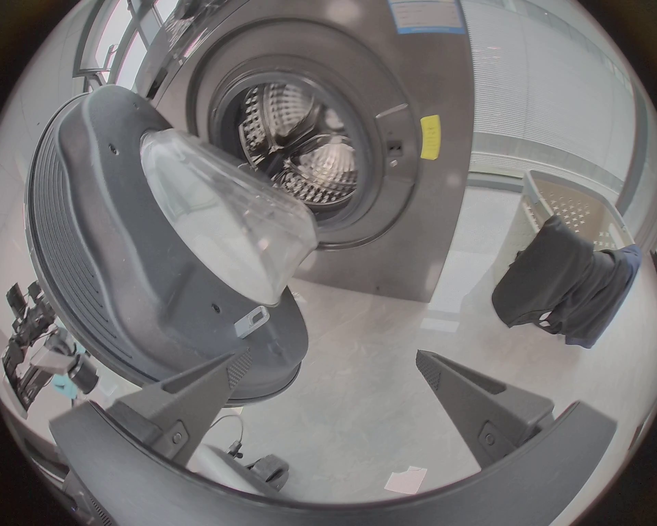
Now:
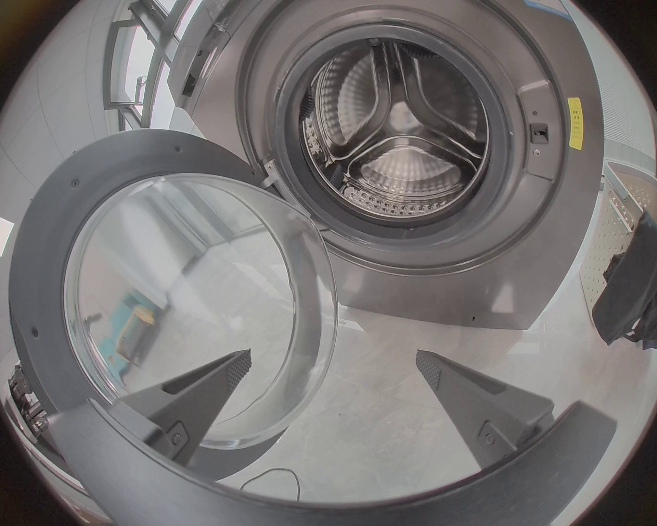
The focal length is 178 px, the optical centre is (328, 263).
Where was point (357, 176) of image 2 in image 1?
[296, 163]
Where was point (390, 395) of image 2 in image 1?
[312, 348]
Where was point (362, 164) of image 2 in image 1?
[301, 154]
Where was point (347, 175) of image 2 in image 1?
[288, 162]
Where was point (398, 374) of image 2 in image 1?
[319, 331]
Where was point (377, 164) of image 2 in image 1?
[314, 155]
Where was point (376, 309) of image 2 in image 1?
[306, 278]
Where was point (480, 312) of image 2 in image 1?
[383, 284]
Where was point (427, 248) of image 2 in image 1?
[326, 229]
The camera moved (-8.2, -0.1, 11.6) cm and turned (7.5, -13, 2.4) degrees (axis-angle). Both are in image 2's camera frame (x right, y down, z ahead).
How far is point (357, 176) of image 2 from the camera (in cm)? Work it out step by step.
Match in image 1: (296, 163)
Lens distortion: too large to triangulate
Depth by eye ≈ 53.7 cm
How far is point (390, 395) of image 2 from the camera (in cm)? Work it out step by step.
Match in image 1: (312, 348)
Lens distortion: too large to triangulate
Depth by eye ≈ 38.4 cm
